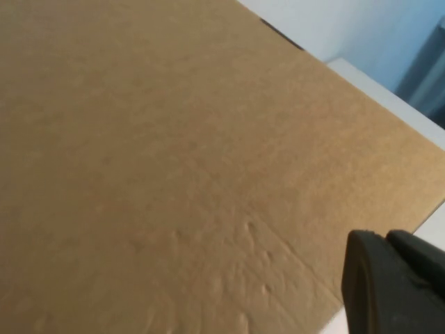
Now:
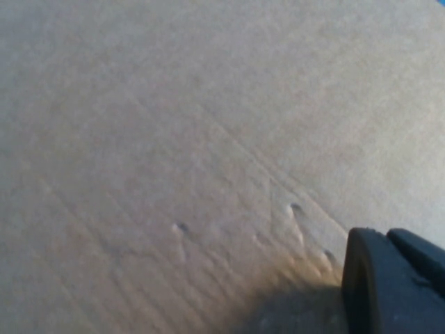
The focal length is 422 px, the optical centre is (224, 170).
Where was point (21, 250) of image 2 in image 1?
[80, 243]
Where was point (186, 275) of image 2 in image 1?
[179, 263]
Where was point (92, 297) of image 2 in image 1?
[122, 271]
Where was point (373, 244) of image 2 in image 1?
on the gripper
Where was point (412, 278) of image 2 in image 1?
on the gripper
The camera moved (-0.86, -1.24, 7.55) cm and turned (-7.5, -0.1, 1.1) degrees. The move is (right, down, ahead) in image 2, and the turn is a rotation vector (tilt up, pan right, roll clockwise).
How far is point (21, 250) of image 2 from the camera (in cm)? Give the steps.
Same point in image 1: (80, 243)
Lens distortion: small
With the camera's turn undone = (80, 243) rotated by (7.5, 0.1, -1.1) degrees = (84, 190)
Parallax in x = 84 - 21 = 63 px
Pixels from centre = 84 - 224 = -140 px
Depth = (focal length * move right - pixels from centre * move ahead) / parallax = (422 * (-0.86) - (-140) * 7.55) / 63 = (-362.92 - (-1057)) / 63 = 694.08 / 63 = 11.0 cm
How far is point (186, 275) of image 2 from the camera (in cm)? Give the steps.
Same point in image 1: (179, 263)
Lens distortion: small
With the camera's turn undone = (179, 263) rotated by (7.5, 0.1, -1.1) degrees = (182, 207)
Parallax in y = 207 - 275 = -68 px
Pixels from centre = 207 - 170 = 37 px
Depth = (focal length * move down - pixels from centre * move ahead) / parallax = (422 * (-1.24) - 37 * 7.55) / (-68) = (-523.28 - 279.35) / (-68) = -802.63 / (-68) = 11.8 cm
